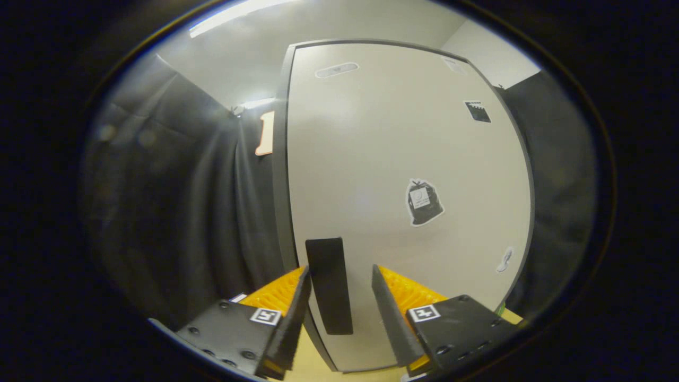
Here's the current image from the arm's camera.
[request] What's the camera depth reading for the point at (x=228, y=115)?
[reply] ~73.3 cm
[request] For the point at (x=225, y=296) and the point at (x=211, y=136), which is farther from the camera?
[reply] The point at (x=211, y=136)
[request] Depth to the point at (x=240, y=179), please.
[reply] ~77.7 cm
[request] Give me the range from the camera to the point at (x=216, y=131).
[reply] ~66.8 cm
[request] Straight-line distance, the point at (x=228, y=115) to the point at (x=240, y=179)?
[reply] ~46.1 cm
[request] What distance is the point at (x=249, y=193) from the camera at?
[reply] ~76.7 cm
